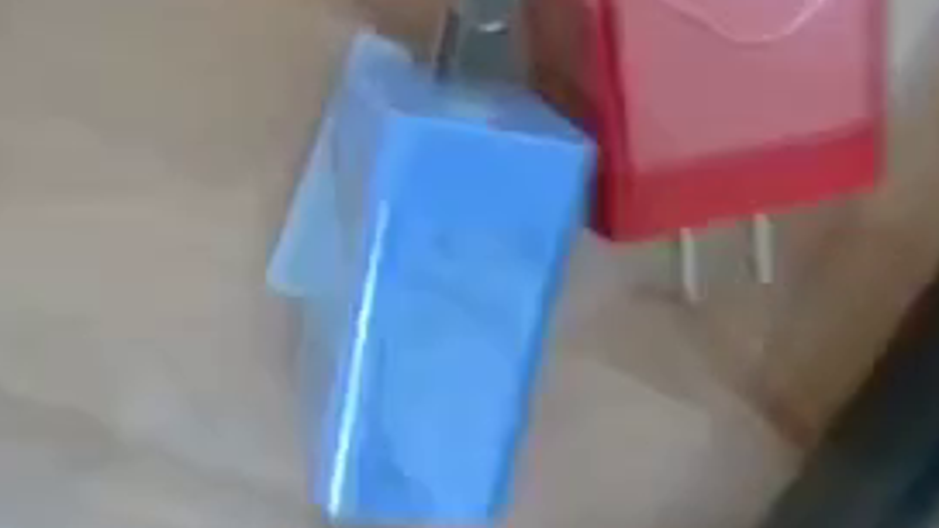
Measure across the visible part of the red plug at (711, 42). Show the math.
Actual size ≈ 5.1 cm
Edges: (533, 52), (881, 33)
Apparent size = √((881 - 533)² + (52 - 33)²) = 349 px
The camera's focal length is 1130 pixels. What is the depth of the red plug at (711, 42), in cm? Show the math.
Distance from the camera = focal length × actual size / apparent size = 1130 × 5.1 / 349 = 16.5 cm
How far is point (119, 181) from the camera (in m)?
0.176
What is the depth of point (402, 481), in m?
0.153
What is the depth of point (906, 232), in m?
0.214
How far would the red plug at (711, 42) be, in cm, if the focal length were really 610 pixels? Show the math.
Distance from the camera = focal length × actual size / apparent size = 610 × 5.1 / 349 = 8.9 cm
